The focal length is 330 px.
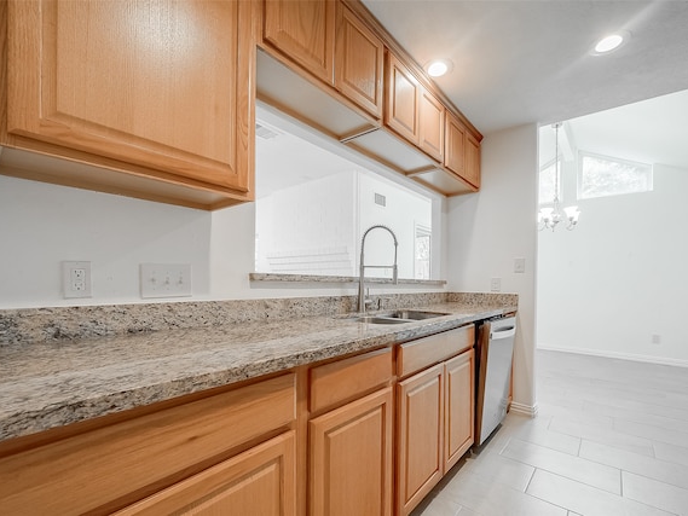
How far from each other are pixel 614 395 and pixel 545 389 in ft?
1.84

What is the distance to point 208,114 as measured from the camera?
96 cm

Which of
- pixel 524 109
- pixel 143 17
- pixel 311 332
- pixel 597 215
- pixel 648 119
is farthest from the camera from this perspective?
pixel 597 215

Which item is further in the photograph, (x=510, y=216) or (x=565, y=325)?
(x=565, y=325)

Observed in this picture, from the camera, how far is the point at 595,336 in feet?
14.6

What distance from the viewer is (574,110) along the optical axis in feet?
7.61

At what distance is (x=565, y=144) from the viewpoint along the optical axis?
14.6ft

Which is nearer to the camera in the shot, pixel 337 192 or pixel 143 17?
pixel 143 17

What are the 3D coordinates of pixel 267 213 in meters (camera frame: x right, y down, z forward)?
(-1.24, -0.74, 5.44)

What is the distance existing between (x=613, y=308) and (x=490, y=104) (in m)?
3.84

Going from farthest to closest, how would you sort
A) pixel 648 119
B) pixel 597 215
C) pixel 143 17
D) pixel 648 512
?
pixel 597 215, pixel 648 119, pixel 648 512, pixel 143 17

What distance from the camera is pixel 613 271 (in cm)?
437

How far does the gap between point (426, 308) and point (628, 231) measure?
12.5ft

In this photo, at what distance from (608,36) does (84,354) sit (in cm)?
247

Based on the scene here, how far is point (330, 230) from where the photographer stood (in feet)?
15.0

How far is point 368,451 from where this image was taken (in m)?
1.11

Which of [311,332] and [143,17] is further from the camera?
[311,332]

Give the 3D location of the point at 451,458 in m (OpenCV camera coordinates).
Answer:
(0.55, 1.01, 1.61)

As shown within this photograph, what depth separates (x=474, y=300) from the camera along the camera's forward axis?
273 cm

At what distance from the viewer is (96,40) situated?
76cm

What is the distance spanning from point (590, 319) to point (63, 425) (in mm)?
5647

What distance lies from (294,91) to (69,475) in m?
1.36

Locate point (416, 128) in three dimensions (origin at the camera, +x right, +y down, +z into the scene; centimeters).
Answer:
(42, -74, 186)
